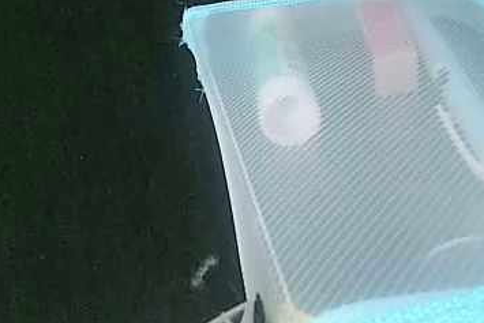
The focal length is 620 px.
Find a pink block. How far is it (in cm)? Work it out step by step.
Location: (385, 47)
Endpoints: (369, 49), (410, 40)
Size in the image = √((410 − 369)² + (49 − 40)²) = 42 px
Real size ≈ 1.8 cm
Distance = focal length × real size / size in the image = 620 × 1.8 / 42 = 26.6 cm
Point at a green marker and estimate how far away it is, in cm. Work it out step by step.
Location: (282, 101)
Endpoints: (257, 80), (304, 74)
Size in the image = √((304 − 257)² + (80 − 74)²) = 47 px
Real size ≈ 1.8 cm
Distance = focal length × real size / size in the image = 620 × 1.8 / 47 = 23.7 cm
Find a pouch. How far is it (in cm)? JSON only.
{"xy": [451, 183], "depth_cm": 20.0}
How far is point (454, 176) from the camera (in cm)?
20.3
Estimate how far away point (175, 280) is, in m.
0.275
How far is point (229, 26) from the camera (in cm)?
27.6
